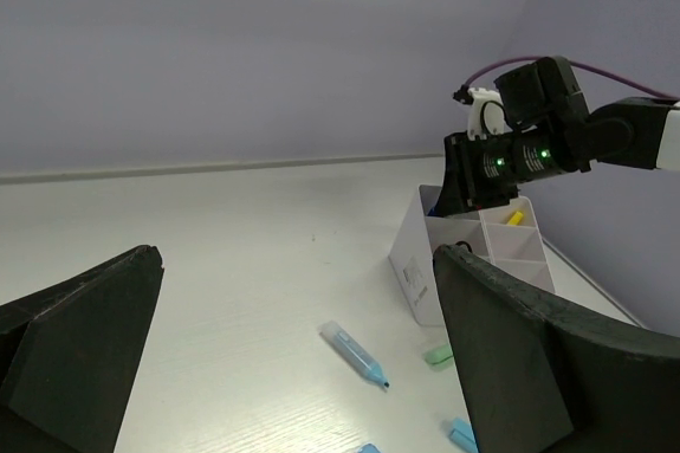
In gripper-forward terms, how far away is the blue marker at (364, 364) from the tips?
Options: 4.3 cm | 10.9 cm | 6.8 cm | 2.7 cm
10.9 cm
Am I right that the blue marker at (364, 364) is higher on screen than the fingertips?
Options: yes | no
no
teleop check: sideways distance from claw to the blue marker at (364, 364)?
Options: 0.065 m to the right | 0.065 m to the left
0.065 m to the right
